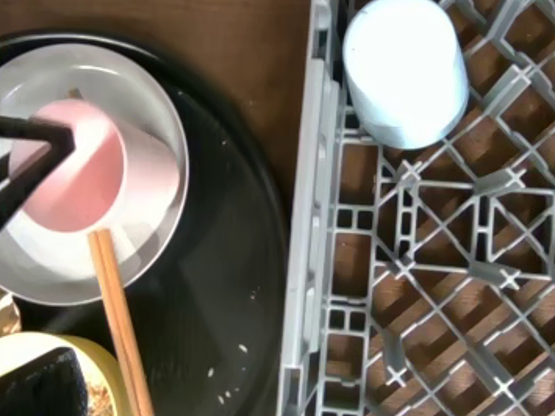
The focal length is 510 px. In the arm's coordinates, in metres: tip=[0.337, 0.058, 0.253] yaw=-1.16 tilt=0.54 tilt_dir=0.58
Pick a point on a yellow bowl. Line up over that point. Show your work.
Yellow bowl: at (25, 346)
Where the gripper would land: (360, 280)
Error right in the picture ≈ -0.218 m
Error up in the picture ≈ -0.045 m
Picture right, in the arm's axes = (cos(yaw), sin(yaw)) = (cos(-1.16), sin(-1.16)) = (0.399, -0.917)
Picture up, in the arm's axes = (-sin(yaw), cos(yaw)) = (0.917, 0.399)
Move = error right × picture right + error up × picture up = -0.218 × (0.399, -0.917) + (-0.045) × (0.917, 0.399) = (-0.128, 0.182) m
Target = tip + move = (0.337, 0.058) + (-0.128, 0.182) = (0.209, 0.240) m
Length of the move = √((-0.128)² + 0.182²) = 0.223 m
Lined up to begin with (within 0.02 m)? 0.223 ≥ 0.02, so no
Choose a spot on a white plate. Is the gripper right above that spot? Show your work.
White plate: at (33, 260)
Where the gripper would land: (360, 280)
Error right in the picture ≈ -0.243 m
Error up in the picture ≈ 0.010 m
Picture right, in the arm's axes = (cos(yaw), sin(yaw)) = (cos(-1.16), sin(-1.16)) = (0.399, -0.917)
Picture up, in the arm's axes = (-sin(yaw), cos(yaw)) = (0.917, 0.399)
Move = error right × picture right + error up × picture up = -0.243 × (0.399, -0.917) + 0.010 × (0.917, 0.399) = (-0.088, 0.227) m
Target = tip + move = (0.337, 0.058) + (-0.088, 0.227) = (0.249, 0.285) m
Length of the move = √((-0.088)² + 0.227²) = 0.243 m
Lined up (within 0.02 m)? 0.243 ≥ 0.02, so no
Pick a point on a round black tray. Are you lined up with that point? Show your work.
Round black tray: at (207, 299)
Where the gripper would land: (360, 280)
Error right in the picture ≈ -0.109 m
Error up in the picture ≈ -0.016 m
Picture right, in the arm's axes = (cos(yaw), sin(yaw)) = (cos(-1.16), sin(-1.16)) = (0.399, -0.917)
Picture up, in the arm's axes = (-sin(yaw), cos(yaw)) = (0.917, 0.399)
Move = error right × picture right + error up × picture up = -0.109 × (0.399, -0.917) + (-0.016) × (0.917, 0.399) = (-0.058, 0.094) m
Target = tip + move = (0.337, 0.058) + (-0.058, 0.094) = (0.279, 0.152) m
Length of the move = √((-0.058)² + 0.094²) = 0.110 m
Lined up (within 0.02 m)? 0.110 ≥ 0.02, so no
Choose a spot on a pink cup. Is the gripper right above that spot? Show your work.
Pink cup: at (116, 175)
Where the gripper would land: (360, 280)
Error right in the picture ≈ -0.147 m
Error up in the picture ≈ 0.064 m
Picture right, in the arm's axes = (cos(yaw), sin(yaw)) = (cos(-1.16), sin(-1.16)) = (0.399, -0.917)
Picture up, in the arm's axes = (-sin(yaw), cos(yaw)) = (0.917, 0.399)
Move = error right × picture right + error up × picture up = -0.147 × (0.399, -0.917) + 0.064 × (0.917, 0.399) = (0.000, 0.160) m
Target = tip + move = (0.337, 0.058) + (0.000, 0.160) = (0.337, 0.218) m
Length of the move = √(0.000² + 0.160²) = 0.160 m
Lined up (within 0.02 m)? 0.160 ≥ 0.02, so no
